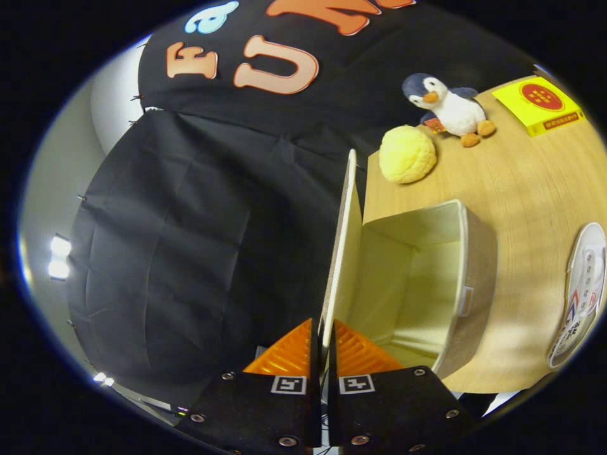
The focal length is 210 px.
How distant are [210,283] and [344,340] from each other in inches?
33.35

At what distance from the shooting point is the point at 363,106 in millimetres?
654

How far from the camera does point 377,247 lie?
0.346 metres

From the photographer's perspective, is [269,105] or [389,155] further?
[269,105]

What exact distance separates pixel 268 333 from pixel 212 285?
365mm

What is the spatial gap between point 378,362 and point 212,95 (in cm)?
113.2

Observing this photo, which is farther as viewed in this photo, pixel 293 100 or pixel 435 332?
pixel 293 100

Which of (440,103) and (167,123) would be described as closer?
(440,103)

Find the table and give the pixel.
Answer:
[535,189]

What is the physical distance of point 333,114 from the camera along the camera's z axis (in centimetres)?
75.9

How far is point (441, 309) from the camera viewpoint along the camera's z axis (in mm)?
291

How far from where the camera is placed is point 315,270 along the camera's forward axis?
0.991 metres

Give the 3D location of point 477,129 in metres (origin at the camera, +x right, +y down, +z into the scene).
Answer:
(0.374, -0.258, 0.282)

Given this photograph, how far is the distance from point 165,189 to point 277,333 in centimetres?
94.5

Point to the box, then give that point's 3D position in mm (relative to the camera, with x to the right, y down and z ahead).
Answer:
[466,253], at (173, 30, 171)

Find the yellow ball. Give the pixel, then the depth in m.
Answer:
(408, 153), 0.406 m

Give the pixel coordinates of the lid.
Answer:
[346,246]

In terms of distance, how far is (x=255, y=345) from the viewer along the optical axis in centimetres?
80.9

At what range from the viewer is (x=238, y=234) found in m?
0.890

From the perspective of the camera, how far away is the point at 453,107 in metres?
0.279

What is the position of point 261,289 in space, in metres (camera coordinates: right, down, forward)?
(-0.193, 0.318, 0.881)
